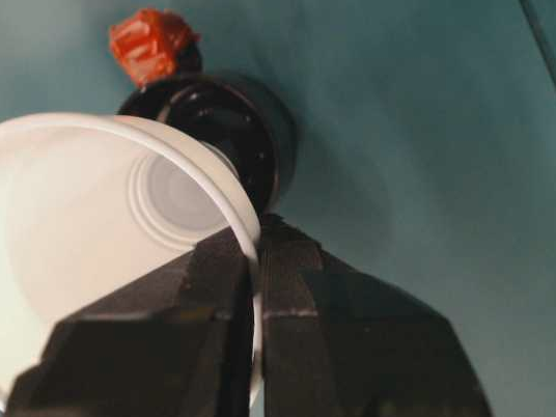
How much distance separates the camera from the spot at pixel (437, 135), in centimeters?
30.2

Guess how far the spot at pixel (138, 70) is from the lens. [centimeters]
20.4

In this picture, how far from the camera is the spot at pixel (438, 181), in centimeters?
30.7

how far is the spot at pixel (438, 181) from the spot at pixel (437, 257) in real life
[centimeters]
3.8

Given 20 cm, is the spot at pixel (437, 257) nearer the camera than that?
No.

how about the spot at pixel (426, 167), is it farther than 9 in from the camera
Yes.

